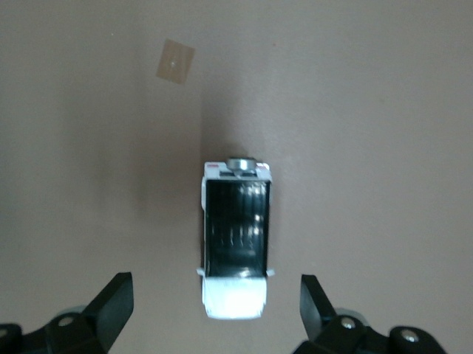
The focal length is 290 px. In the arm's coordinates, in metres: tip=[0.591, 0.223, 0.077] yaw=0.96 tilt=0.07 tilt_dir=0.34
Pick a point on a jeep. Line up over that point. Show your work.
Jeep: pixel (236, 243)
Going straight down, the gripper lands at: (219, 259)
Gap right in the picture ≈ 0.012 m
Gap up in the picture ≈ 0.011 m
Picture right, in the arm's axes = (cos(yaw), sin(yaw)) = (cos(0.96), sin(0.96)) = (0.574, 0.819)
Picture up, in the arm's axes = (-sin(yaw), cos(yaw)) = (-0.819, 0.574)
Move = gap right * picture right + gap up * picture up = 0.012 * (0.574, 0.819) + 0.011 * (-0.819, 0.574) = (-0.002, 0.016) m
New position = tip + move = (0.591, 0.223) + (-0.002, 0.016) = (0.589, 0.239) m
Length of the move = sqrt((-0.002)^2 + 0.016^2) = 0.016 m
Lined up to begin with (within 0.02 m)? 0.016 < 0.02, so yes
